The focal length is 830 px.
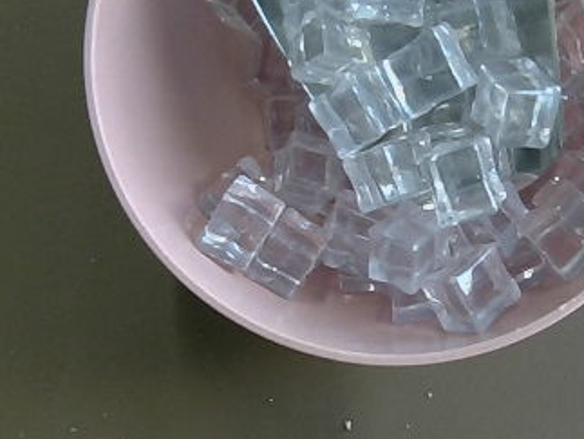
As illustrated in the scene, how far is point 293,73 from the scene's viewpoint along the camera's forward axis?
0.286 m

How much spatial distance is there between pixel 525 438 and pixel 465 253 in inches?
4.36

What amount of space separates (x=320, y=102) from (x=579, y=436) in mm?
181

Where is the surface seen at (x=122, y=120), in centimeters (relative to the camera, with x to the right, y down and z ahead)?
(-5.6, -3.3, 29.4)

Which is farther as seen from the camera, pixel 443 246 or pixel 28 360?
pixel 28 360

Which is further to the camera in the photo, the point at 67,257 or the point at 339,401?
the point at 67,257

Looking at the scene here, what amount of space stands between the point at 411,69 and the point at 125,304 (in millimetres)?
177

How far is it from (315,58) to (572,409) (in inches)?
7.22

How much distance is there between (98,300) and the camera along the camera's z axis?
0.382m

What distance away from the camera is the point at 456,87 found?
0.269m

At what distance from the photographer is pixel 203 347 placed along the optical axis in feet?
1.221

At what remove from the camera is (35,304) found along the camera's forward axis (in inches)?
15.23

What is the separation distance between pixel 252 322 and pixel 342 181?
0.066 meters

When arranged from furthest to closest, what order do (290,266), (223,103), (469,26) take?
(223,103), (290,266), (469,26)

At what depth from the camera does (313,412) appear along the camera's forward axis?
0.361m

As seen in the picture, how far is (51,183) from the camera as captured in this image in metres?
0.391

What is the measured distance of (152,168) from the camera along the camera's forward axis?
30.2cm

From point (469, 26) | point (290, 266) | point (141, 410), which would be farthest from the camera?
point (141, 410)

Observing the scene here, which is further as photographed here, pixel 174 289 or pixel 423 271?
pixel 174 289

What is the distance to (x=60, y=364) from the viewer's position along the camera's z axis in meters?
0.382

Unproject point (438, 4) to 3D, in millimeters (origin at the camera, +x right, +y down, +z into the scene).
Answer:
(48, -70, 276)

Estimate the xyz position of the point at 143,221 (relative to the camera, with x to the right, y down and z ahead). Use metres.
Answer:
(-0.047, 0.001, 0.279)

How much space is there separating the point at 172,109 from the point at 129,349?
116mm
